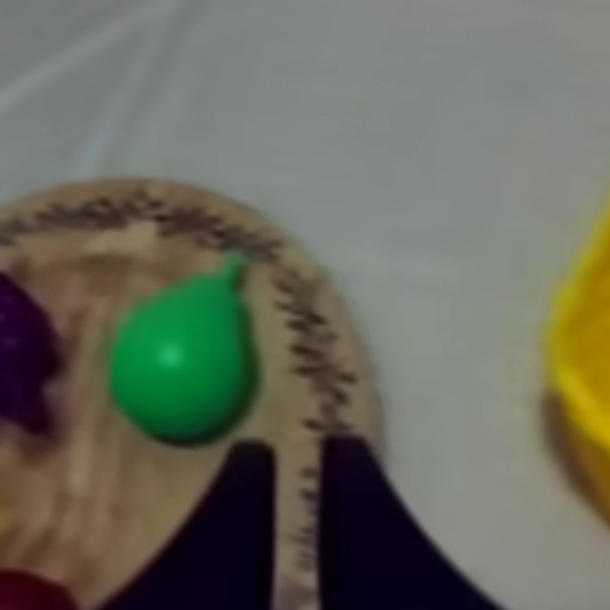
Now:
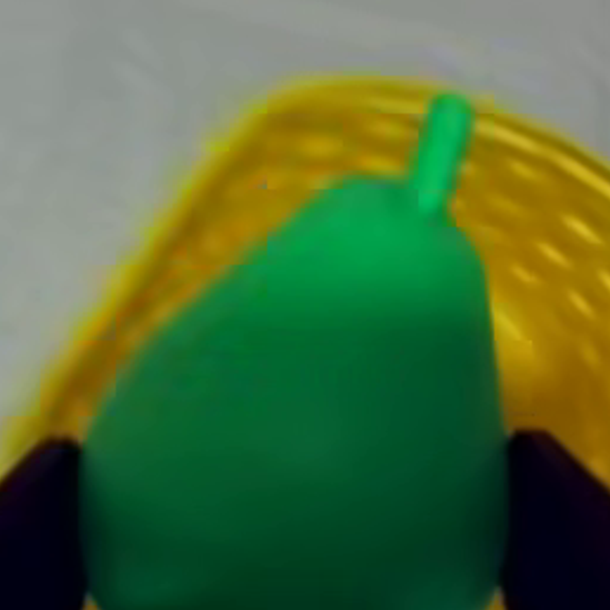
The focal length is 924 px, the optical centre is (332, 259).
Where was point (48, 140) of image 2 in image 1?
[505, 144]
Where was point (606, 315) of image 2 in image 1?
out of view
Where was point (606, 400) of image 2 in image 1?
out of view
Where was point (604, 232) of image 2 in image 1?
out of view
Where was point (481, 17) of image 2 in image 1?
out of view
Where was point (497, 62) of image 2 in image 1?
out of view
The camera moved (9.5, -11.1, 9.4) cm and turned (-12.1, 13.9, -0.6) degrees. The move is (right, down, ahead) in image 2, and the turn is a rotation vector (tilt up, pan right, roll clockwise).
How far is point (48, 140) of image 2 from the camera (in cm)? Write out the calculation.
Same point in image 1: (505, 144)
Lens distortion: too large to triangulate
Depth by eye ≈ 36.8 cm
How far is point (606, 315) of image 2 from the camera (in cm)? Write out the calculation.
Same point in image 1: out of view, so can't triangulate
Depth by eye ≈ 31.3 cm
